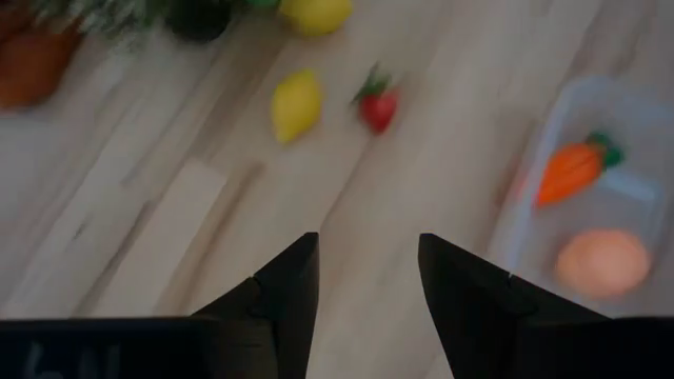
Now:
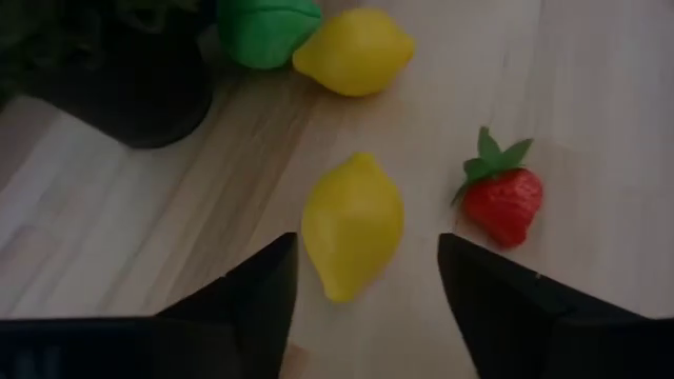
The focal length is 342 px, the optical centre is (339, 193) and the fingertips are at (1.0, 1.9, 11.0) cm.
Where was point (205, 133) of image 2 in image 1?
[223, 44]
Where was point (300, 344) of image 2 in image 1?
[263, 162]
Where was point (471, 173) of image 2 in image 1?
[361, 93]
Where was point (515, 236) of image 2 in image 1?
[379, 129]
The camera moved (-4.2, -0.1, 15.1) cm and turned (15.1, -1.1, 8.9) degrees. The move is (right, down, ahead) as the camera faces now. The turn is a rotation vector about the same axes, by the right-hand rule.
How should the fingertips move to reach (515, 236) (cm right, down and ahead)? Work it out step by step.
Same point in image 1: (379, 129)
Lens distortion: small
With the camera's turn undone = (379, 129) rotated by (-15.1, 1.1, -8.9) degrees = (382, 214)
Parallax in x = 382 - 515 = -133 px
Pixels from centre = 382 - 339 = 43 px
Depth = (focal length * move right - pixels from centre * move ahead) / parallax = (342 * (-4.2) - 43 * 15.1) / (-133) = (-1436.4 - 649.3) / (-133) = -2085.7 / (-133) = 15.7 cm
Right of the camera = (x - centre x) * depth / focal length = (515 - 339) * 15.7 / 342 = 8.1 cm
Down from the camera = (y - centre y) * depth / focal length = (236 - 193) * 15.7 / 342 = 2.0 cm
From the fingertips = (right, down, depth) - fingertips = (8.1, 2.0, 15.7) - (1.0, 1.9, 11.0) = (7.1, 0.1, 4.7) cm
Would closing now pinch that exact spot? no
